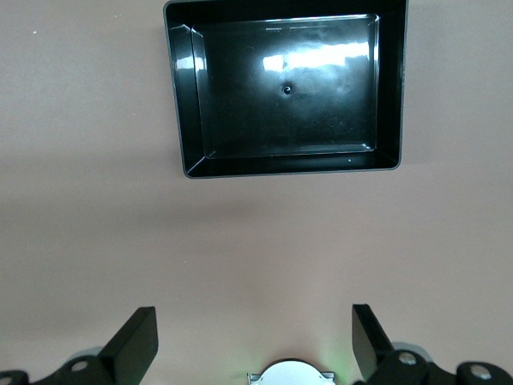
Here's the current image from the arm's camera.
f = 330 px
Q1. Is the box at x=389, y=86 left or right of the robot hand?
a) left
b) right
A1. b)

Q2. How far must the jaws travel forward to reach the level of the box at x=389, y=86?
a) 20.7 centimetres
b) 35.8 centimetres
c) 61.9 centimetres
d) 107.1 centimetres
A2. b)

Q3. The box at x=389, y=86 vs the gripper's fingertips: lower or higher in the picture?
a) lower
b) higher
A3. b)

